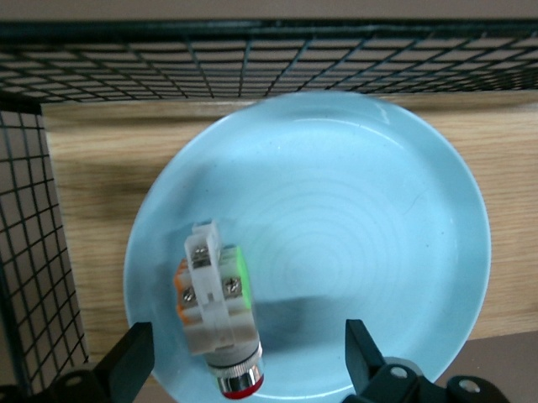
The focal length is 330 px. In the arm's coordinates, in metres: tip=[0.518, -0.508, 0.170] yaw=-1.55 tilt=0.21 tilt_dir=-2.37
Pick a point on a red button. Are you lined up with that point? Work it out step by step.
Red button: at (214, 307)
Going straight down, the gripper lands at: (251, 328)
Error right in the image ≈ -0.017 m
Error up in the image ≈ 0.023 m
Image right, in the arm's axes = (cos(yaw), sin(yaw)) = (cos(-1.55), sin(-1.55)) = (0.021, -1.000)
Image up, in the arm's axes = (-sin(yaw), cos(yaw)) = (1.000, 0.021)
Move = error right × image right + error up × image up = -0.017 × (0.021, -1.000) + 0.023 × (1.000, 0.021) = (0.023, 0.017) m
New position = tip + move = (0.518, -0.508) + (0.023, 0.017) = (0.541, -0.491) m
Distance to move = √(0.023² + 0.017²) = 0.029 m
Lined up (within 0.02 m)? 0.029 ≥ 0.02, so no
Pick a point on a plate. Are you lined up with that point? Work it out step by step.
Plate: at (361, 209)
Going straight down, the gripper lands at: (251, 328)
Error right in the image ≈ 0.061 m
Error up in the image ≈ 0.056 m
Image right, in the arm's axes = (cos(yaw), sin(yaw)) = (cos(-1.55), sin(-1.55)) = (0.021, -1.000)
Image up, in the arm's axes = (-sin(yaw), cos(yaw)) = (1.000, 0.021)
Move = error right × image right + error up × image up = 0.061 × (0.021, -1.000) + 0.056 × (1.000, 0.021) = (0.057, -0.060) m
New position = tip + move = (0.518, -0.508) + (0.057, -0.060) = (0.575, -0.568) m
Distance to move = √(0.057² + (-0.060)²) = 0.083 m
Lined up (within 0.02 m)? 0.083 ≥ 0.02, so no
